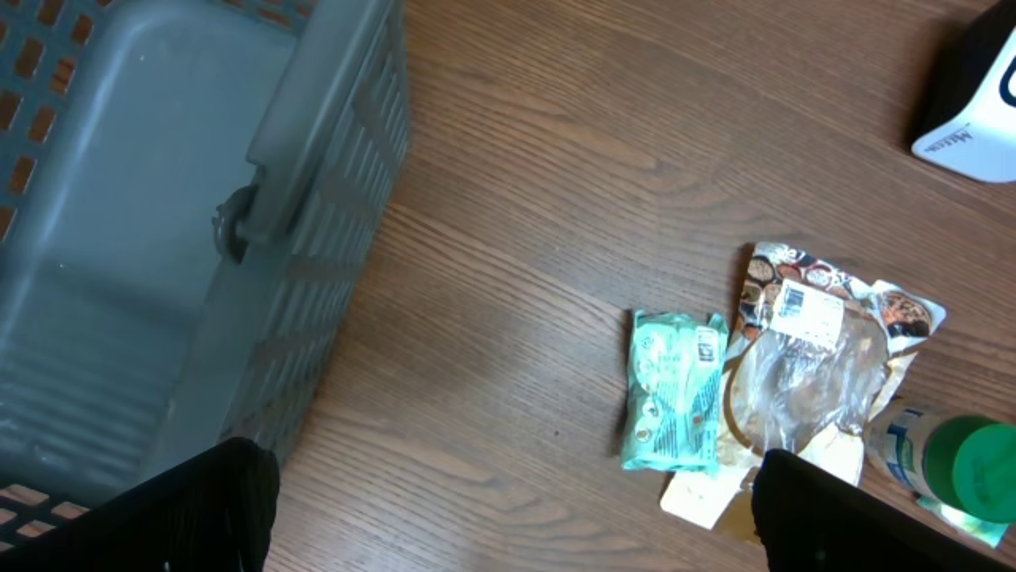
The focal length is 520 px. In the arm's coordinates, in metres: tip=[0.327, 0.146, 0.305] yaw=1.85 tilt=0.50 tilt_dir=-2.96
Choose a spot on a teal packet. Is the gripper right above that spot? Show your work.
Teal packet: pixel (672, 390)
Going straight down, the gripper lands at: (485, 346)
Offset right in the picture: about 0.141 m
Offset up in the picture: about -0.030 m
Picture right, in the arm's axes = (cos(yaw), sin(yaw)) = (cos(1.85), sin(1.85)) = (-0.276, 0.961)
Picture up, in the arm's axes = (-sin(yaw), cos(yaw)) = (-0.961, -0.276)
Move = offset right * picture right + offset up * picture up = 0.141 * (-0.276, 0.961) + (-0.030) * (-0.961, -0.276) = (-0.010, 0.144) m
Goal = tip + move = (0.327, 0.146) + (-0.010, 0.144) = (0.317, 0.290) m
Length of the move = sqrt((-0.010)^2 + 0.144^2) = 0.144 m
Lined up (within 0.02 m)? 0.144 >= 0.02, so no
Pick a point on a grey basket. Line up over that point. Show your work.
Grey basket: pixel (143, 239)
Going straight down, the gripper lands at: (485, 346)
Offset right in the picture: about -0.252 m
Offset up in the picture: about 0.076 m
Picture right, in the arm's axes = (cos(yaw), sin(yaw)) = (cos(1.85), sin(1.85)) = (-0.276, 0.961)
Picture up, in the arm's axes = (-sin(yaw), cos(yaw)) = (-0.961, -0.276)
Move = offset right * picture right + offset up * picture up = -0.252 * (-0.276, 0.961) + 0.076 * (-0.961, -0.276) = (-0.003, -0.263) m
Goal = tip + move = (0.327, 0.146) + (-0.003, -0.263) = (0.324, -0.117) m
Length of the move = sqrt((-0.003)^2 + (-0.263)^2) = 0.263 m
Lined up already (within 0.02 m)? 0.263 >= 0.02, so no
